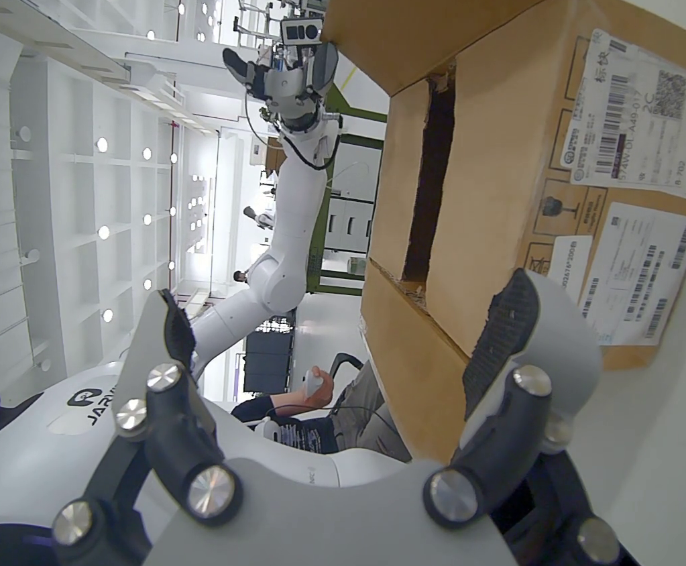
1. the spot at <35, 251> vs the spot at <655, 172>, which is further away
spot at <35, 251>
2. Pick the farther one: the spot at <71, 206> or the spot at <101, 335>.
spot at <101, 335>
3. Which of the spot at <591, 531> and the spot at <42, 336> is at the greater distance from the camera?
spot at <42, 336>
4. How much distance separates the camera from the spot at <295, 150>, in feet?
1.8
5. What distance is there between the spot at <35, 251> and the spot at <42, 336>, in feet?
4.6
